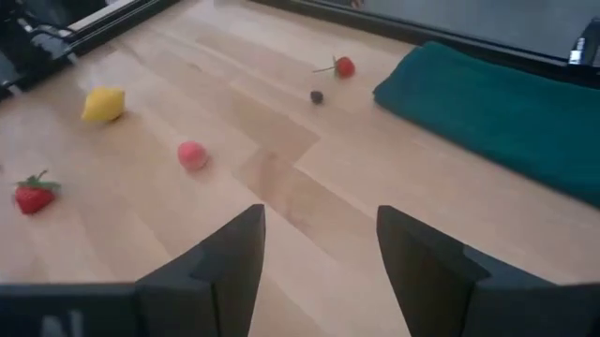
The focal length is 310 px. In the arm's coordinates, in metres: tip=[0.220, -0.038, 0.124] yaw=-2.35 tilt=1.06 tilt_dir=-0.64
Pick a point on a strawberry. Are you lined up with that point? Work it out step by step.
Strawberry: at (34, 192)
Where the gripper would land if it went straight down: (360, 315)
Gap right in the image ≈ -0.341 m
Gap up in the image ≈ 0.137 m
Image right, in the arm's axes = (cos(yaw), sin(yaw)) = (cos(-2.35), sin(-2.35)) = (-0.703, -0.711)
Image up, in the arm's axes = (-sin(yaw), cos(yaw)) = (0.711, -0.703)
Move = gap right * image right + gap up * image up = -0.341 * (-0.703, -0.711) + 0.137 * (0.711, -0.703) = (0.337, 0.146) m
Goal = tip + move = (0.220, -0.038) + (0.337, 0.146) = (0.557, 0.108) m
Length of the move = sqrt(0.337^2 + 0.146^2) = 0.367 m
Lined up (within 0.02 m)? 0.367 >= 0.02, so no
